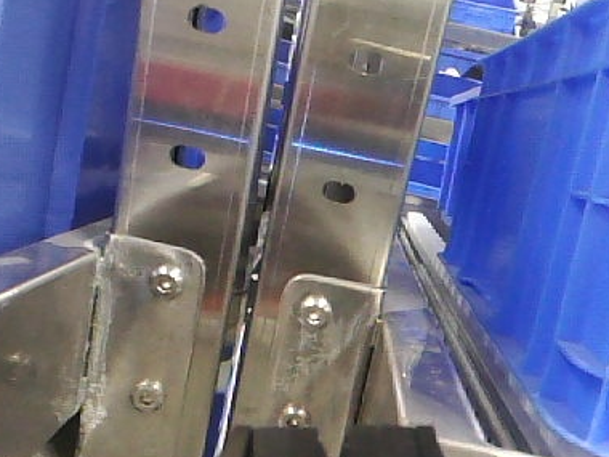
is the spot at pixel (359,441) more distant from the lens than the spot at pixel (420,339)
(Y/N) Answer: N
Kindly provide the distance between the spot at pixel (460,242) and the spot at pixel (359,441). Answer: approx. 48.2 centimeters
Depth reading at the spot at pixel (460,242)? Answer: approx. 57.5 centimeters
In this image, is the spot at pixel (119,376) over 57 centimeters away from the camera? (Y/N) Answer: N
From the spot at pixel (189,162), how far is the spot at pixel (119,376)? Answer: approx. 9.2 centimeters
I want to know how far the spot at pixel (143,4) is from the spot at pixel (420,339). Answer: approx. 16.0 centimeters
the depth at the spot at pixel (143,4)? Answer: approx. 29.9 centimeters
